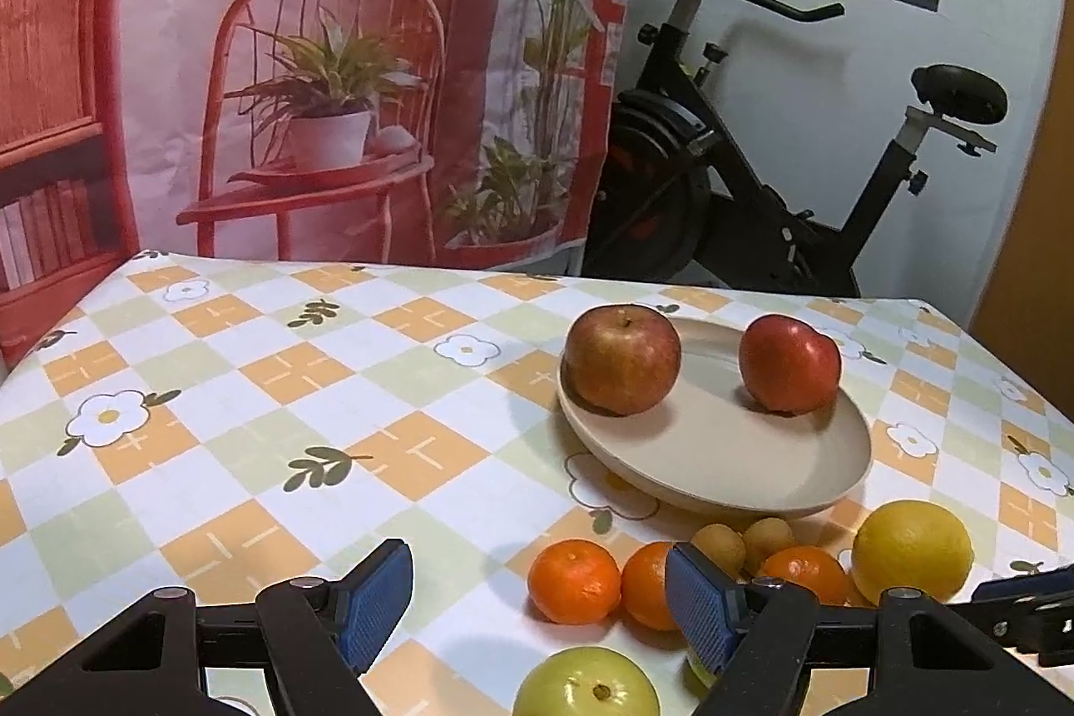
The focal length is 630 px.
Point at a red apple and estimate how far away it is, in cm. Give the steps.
Pixel: (624, 352)
Opposite edges: (562, 360), (680, 360)
Span in pixels = 680 - 562 = 118 px
Real span: about 6.6 cm
Depth = focal length * real span / span in pixels = 630 * 6.6 / 118 = 35.2 cm
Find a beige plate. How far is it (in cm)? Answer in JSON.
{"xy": [707, 449], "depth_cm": 34.6}
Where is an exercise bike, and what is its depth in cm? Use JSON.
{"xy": [656, 217], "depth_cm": 141.1}
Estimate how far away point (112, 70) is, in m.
0.511
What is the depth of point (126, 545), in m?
0.238
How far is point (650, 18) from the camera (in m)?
1.263
